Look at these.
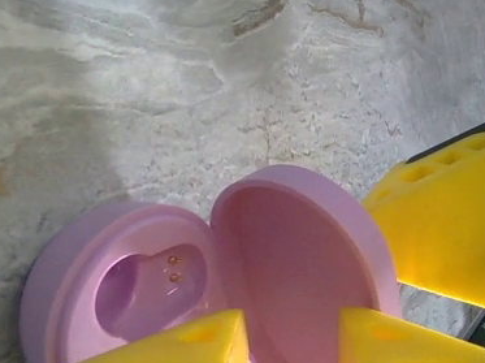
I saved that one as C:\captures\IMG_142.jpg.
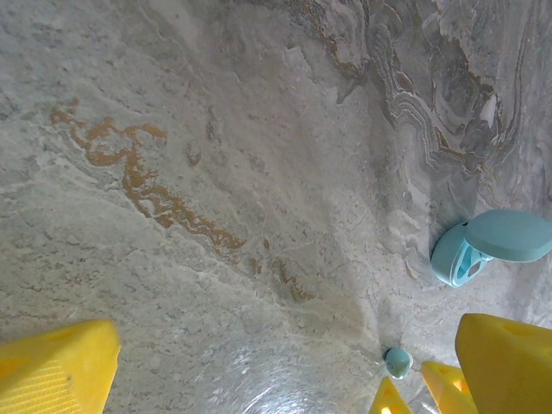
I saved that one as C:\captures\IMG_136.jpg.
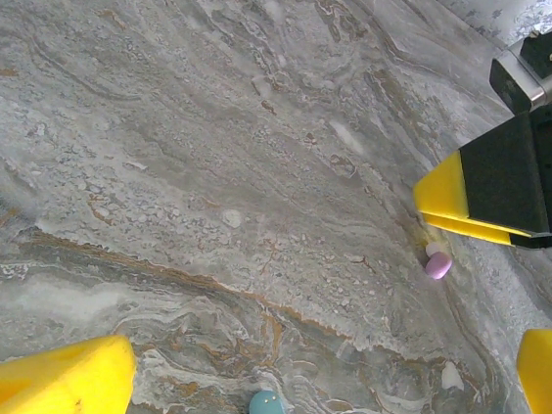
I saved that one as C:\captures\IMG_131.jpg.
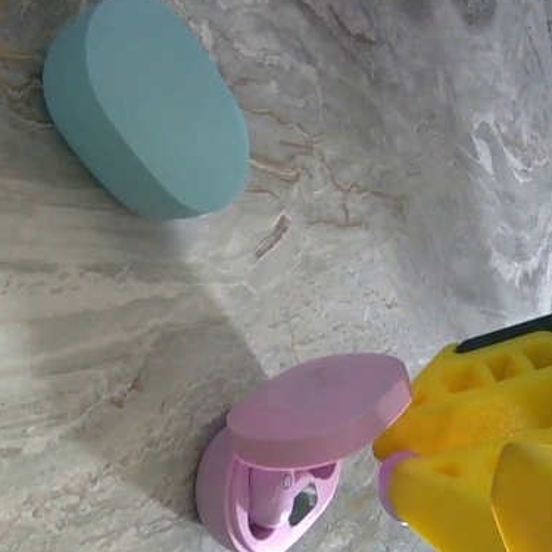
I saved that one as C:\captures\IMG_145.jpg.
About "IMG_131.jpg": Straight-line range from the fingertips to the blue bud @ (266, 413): 9.6 cm.
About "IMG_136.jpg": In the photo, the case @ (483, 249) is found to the right of the gripper.
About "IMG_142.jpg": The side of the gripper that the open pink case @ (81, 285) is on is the left.
